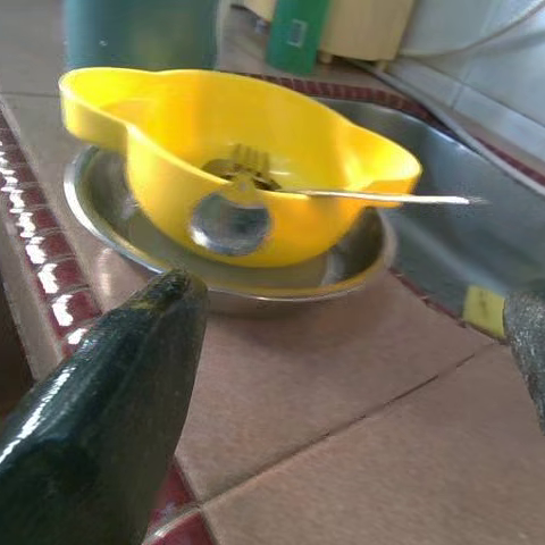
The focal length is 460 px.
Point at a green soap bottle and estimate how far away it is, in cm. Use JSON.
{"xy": [298, 23], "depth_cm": 51.5}
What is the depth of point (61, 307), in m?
0.172
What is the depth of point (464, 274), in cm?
57.7
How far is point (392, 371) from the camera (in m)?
0.194
